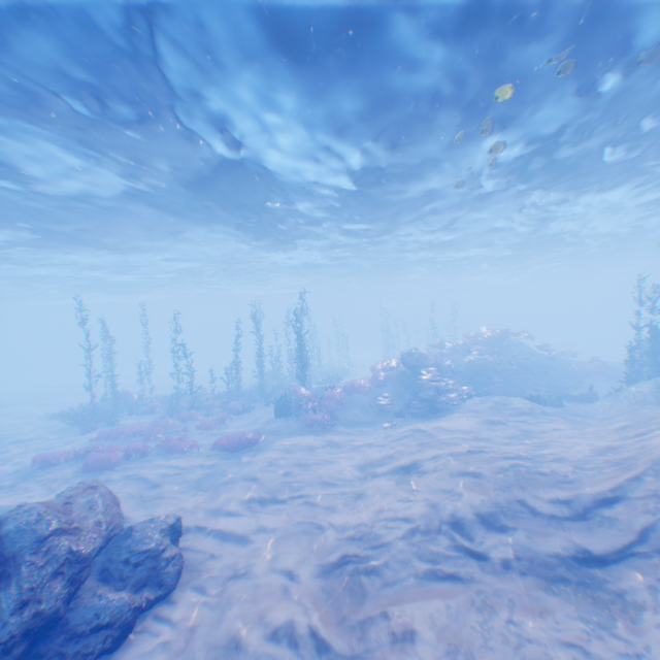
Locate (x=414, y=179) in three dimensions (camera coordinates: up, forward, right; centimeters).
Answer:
(756, 1662, 423)

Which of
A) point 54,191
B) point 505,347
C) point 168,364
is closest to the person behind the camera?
point 54,191

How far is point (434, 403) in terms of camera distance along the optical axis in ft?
60.0

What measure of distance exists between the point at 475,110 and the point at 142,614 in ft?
54.6

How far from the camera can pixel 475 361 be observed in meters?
23.1

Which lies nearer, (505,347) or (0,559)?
(0,559)

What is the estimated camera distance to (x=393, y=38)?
27.2 ft

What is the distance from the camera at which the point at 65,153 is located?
1241 centimetres

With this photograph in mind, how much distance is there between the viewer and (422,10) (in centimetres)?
761

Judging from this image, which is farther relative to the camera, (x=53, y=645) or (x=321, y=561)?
(x=321, y=561)

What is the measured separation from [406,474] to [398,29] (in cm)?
1223

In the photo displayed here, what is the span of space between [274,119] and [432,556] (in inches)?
521

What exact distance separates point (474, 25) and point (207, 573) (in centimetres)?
1461

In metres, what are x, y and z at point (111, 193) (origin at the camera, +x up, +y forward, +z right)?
(6.64, 16.03, -10.60)

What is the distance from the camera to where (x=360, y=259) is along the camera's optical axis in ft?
117

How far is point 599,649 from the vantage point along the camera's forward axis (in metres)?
4.81

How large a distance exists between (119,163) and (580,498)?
18.7 meters

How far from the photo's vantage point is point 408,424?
16.7 meters

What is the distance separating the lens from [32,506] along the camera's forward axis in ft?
22.2

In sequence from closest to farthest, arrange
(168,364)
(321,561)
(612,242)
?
(321,561) < (612,242) < (168,364)

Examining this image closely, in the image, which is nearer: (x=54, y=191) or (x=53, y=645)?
(x=53, y=645)

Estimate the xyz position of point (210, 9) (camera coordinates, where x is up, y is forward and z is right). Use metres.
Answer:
(7.07, 7.28, -2.63)

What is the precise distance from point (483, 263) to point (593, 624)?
143ft
